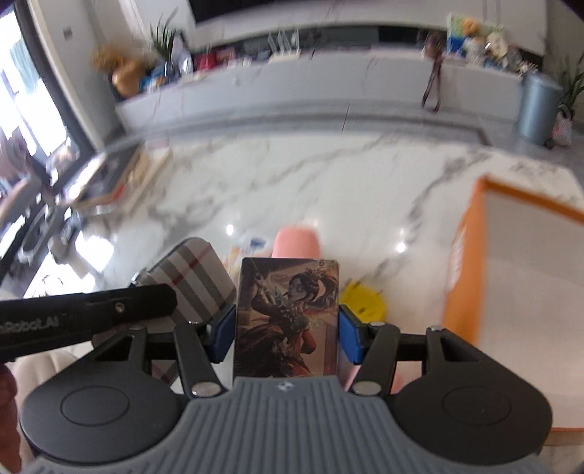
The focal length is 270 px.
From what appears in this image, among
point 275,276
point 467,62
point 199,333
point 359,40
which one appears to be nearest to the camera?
point 199,333

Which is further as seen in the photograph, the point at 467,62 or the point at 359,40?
the point at 359,40

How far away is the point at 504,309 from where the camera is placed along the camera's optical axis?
0.714ft

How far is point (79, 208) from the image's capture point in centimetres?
47.5

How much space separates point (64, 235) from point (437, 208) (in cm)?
74.5

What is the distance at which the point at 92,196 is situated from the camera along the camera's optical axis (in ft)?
1.557

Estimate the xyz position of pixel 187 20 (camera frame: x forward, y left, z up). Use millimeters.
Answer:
(1412, 740, 1675)

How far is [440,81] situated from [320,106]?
76.0 centimetres

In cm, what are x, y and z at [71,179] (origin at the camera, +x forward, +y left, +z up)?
(178.4, 188.5, 57.2)

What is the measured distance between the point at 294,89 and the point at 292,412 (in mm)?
1798

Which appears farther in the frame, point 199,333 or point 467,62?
point 467,62

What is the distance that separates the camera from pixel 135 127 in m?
2.087

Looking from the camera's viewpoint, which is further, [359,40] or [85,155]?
[85,155]

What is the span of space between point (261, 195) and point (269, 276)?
308 mm

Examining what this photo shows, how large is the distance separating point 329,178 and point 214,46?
1917 millimetres

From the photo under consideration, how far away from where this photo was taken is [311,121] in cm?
141.5

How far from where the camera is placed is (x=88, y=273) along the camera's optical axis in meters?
0.406

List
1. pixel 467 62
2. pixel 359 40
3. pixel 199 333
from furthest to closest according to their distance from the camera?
pixel 359 40, pixel 467 62, pixel 199 333

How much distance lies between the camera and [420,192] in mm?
366

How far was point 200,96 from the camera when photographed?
171.5 cm

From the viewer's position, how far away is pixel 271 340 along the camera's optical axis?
0.124 meters

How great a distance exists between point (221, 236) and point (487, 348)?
1.203 ft

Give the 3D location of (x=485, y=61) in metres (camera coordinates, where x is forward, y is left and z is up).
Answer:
(1.016, -1.182, 1.097)
